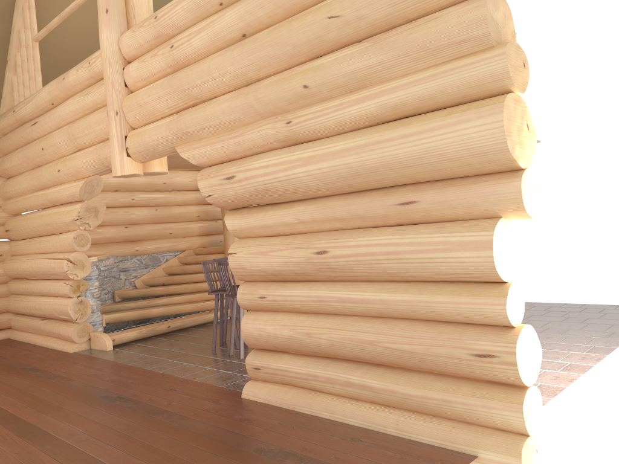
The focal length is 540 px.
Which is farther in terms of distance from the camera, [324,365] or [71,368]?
[71,368]

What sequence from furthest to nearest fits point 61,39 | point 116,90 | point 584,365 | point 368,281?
point 61,39
point 116,90
point 584,365
point 368,281

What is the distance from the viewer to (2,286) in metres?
10.8

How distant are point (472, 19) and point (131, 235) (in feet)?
28.5

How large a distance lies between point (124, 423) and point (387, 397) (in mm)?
2501

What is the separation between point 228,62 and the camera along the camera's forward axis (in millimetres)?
5452

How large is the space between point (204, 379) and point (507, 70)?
4718 millimetres

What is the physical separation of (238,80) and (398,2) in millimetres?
2021

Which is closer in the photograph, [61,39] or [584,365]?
[584,365]

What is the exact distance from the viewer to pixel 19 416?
553 cm

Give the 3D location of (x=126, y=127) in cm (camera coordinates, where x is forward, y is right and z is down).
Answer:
(711, -243, -138)

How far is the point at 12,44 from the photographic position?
10099 mm

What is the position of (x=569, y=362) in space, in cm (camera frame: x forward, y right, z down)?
(571, 277, 140)

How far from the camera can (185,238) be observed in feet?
38.4

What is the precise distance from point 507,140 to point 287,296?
2.49 m

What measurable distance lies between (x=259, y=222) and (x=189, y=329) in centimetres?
520

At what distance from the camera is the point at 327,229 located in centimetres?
486

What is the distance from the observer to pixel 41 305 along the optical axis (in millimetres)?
9516

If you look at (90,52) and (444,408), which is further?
(90,52)

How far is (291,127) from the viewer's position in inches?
194

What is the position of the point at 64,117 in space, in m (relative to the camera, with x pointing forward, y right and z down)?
(8.56, -3.92, -1.83)

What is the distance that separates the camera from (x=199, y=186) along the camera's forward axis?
5842 millimetres

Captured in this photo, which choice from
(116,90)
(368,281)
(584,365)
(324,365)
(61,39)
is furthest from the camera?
(61,39)
